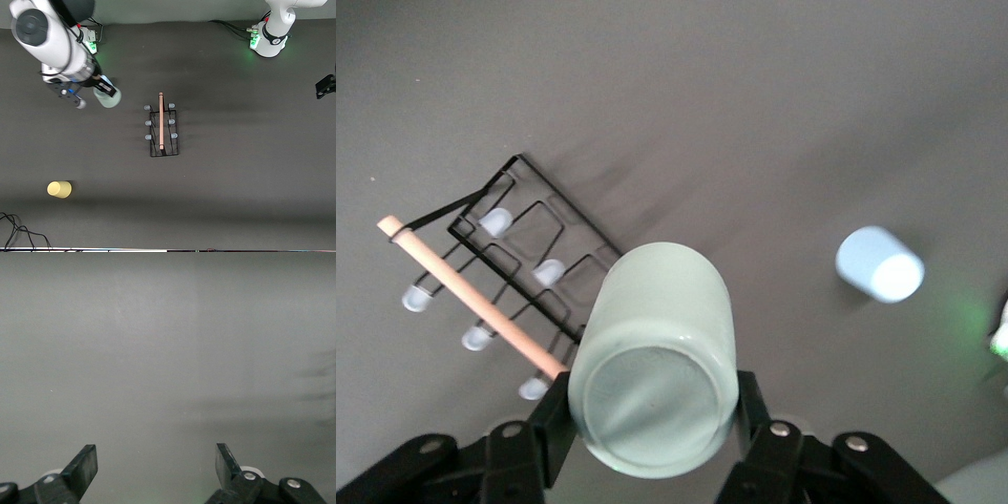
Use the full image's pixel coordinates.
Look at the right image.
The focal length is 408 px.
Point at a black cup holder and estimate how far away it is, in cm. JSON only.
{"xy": [509, 278], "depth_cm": 51.5}
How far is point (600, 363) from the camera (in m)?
0.13
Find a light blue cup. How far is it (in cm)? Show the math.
Location: (880, 266)
Opposite edges: (844, 239), (914, 293)
Apparent size = √((914 - 844)² + (293 - 239)²) = 88 px
Physical size ≈ 10.4 cm
Distance from the camera = focal length × physical size / apparent size = 408 × 10.4 / 88 = 48.2 cm
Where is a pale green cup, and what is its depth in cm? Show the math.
Location: (655, 357)
Opposite edges: (581, 342), (737, 380)
Apparent size = √((737 - 581)² + (380 - 342)²) = 161 px
Physical size ≈ 5.2 cm
Distance from the camera = focal length × physical size / apparent size = 408 × 5.2 / 161 = 13.2 cm
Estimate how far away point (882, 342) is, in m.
0.58
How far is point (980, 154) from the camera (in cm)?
50.2
